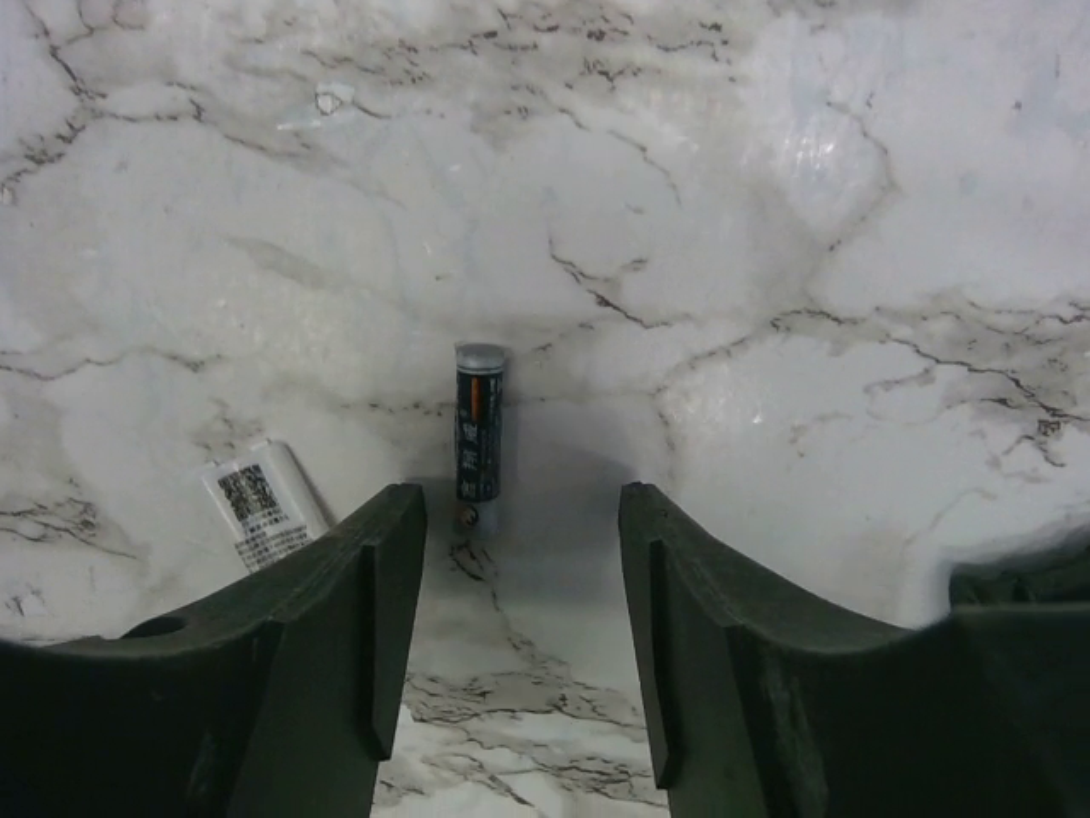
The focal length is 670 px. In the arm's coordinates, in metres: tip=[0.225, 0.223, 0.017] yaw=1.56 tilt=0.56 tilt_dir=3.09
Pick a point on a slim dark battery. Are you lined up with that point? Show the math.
Slim dark battery: at (479, 425)
Where the gripper would land: (522, 492)
Gap right in the picture ≈ -0.009 m
Gap up in the picture ≈ 0.018 m
Picture right, in the arm's axes = (cos(yaw), sin(yaw)) = (cos(1.56), sin(1.56)) = (0.011, 1.000)
Picture up, in the arm's axes = (-sin(yaw), cos(yaw)) = (-1.000, 0.011)
Move = gap right * picture right + gap up * picture up = -0.009 * (0.011, 1.000) + 0.018 * (-1.000, 0.011) = (-0.018, -0.009) m
Target = tip + move = (0.225, 0.223) + (-0.018, -0.009) = (0.207, 0.214) m
Length of the move = sqrt((-0.018)^2 + (-0.009)^2) = 0.02012 m
Lined up (within 0.02 m)? 0.02012 >= 0.02, so no
